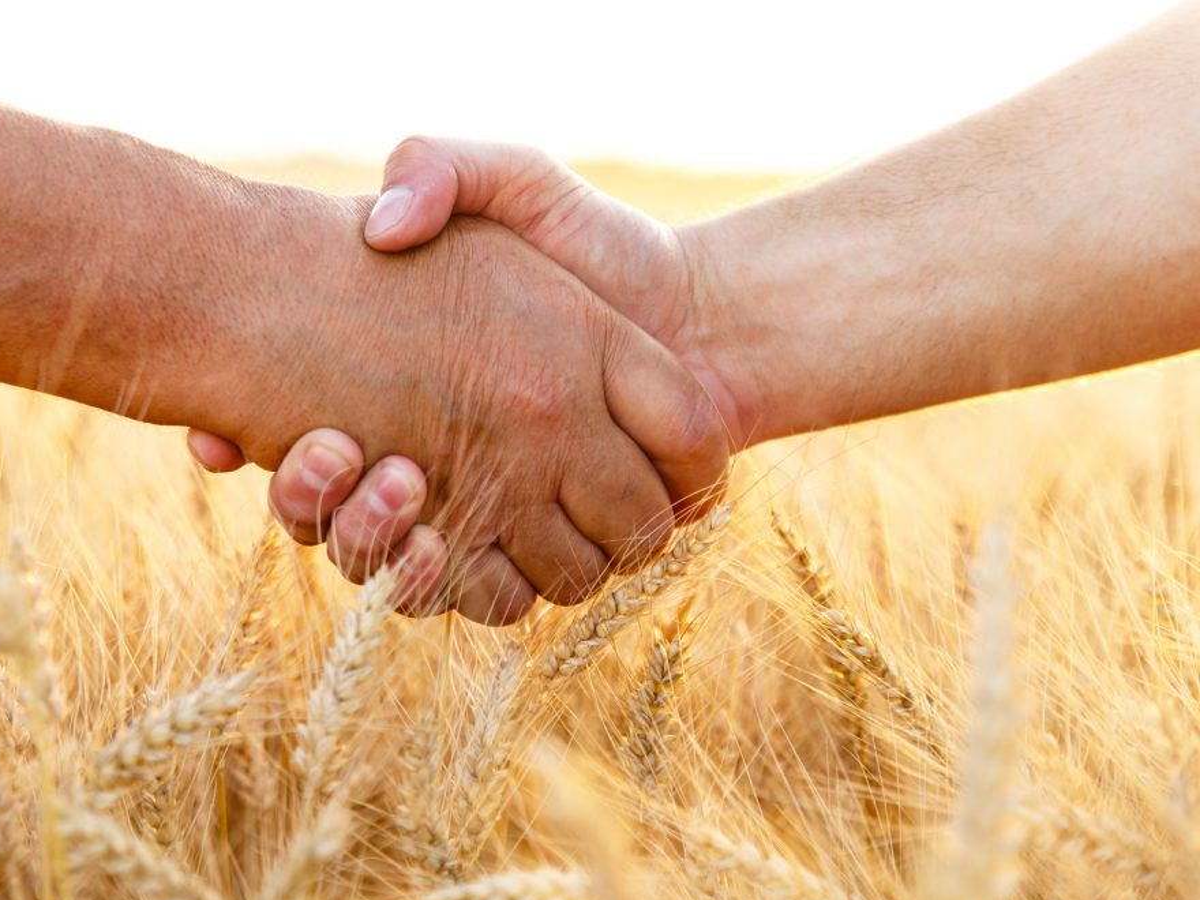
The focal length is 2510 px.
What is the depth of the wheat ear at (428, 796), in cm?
54.4
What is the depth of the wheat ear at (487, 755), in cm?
55.8
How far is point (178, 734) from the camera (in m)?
0.485
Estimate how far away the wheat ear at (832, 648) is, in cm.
59.8
